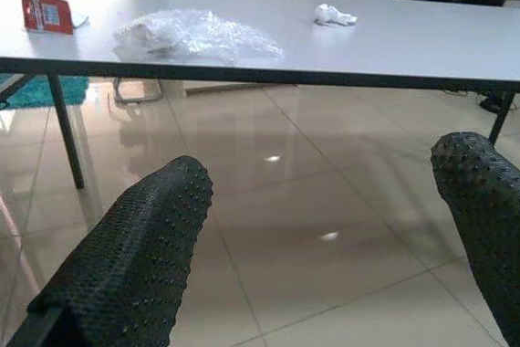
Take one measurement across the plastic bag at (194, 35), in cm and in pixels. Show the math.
Real span ≈ 20.5 cm
Opposite edges: (118, 31), (273, 40)
Span in pixels = √((273 − 118)² + (40 − 31)²) = 155 px
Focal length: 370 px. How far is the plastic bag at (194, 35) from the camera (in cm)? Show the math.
Distance from the camera = focal length × real span / span in pixels = 370 × 20.5 / 155 = 48.9 cm
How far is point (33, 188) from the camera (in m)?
1.164
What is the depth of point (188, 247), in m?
0.082
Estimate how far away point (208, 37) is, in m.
0.491
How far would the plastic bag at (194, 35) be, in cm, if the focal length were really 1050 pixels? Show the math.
Distance from the camera = focal length × real span / span in pixels = 1050 × 20.5 / 155 = 138.9 cm
